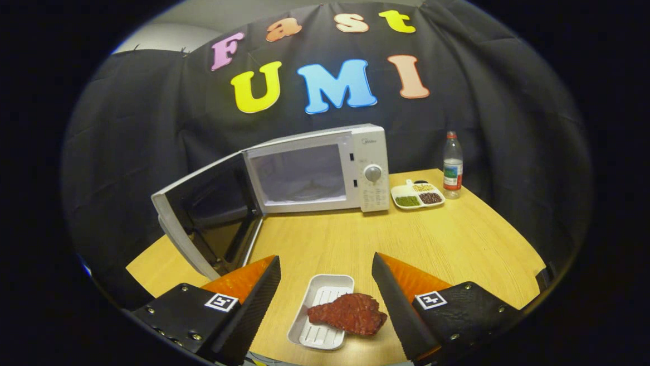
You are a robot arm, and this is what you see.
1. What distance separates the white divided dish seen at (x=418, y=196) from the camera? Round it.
0.49 metres or so.
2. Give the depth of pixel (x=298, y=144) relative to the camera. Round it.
Depth: 0.43 metres.
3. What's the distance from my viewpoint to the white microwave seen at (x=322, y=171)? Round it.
Approximately 0.48 metres.
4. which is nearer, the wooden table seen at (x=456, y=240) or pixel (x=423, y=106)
The wooden table seen at (x=456, y=240) is closest.
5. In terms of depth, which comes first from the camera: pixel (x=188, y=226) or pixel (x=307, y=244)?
That's pixel (x=188, y=226).
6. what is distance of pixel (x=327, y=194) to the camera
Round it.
Roughly 0.53 metres from the viewpoint.
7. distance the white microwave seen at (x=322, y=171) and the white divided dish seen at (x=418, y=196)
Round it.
I get 0.29 metres.
